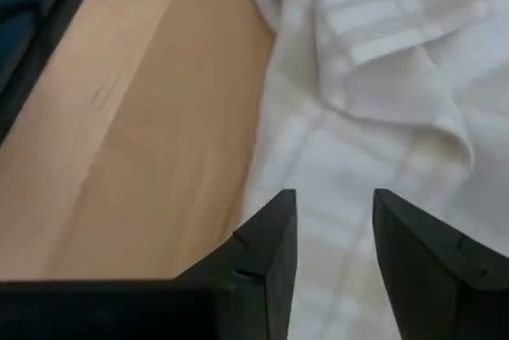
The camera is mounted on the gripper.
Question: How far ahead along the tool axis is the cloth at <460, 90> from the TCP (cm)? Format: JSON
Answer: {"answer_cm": 7.2}

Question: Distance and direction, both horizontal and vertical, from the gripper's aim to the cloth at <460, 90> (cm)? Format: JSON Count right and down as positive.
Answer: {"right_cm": 6.4, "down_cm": -1.8}

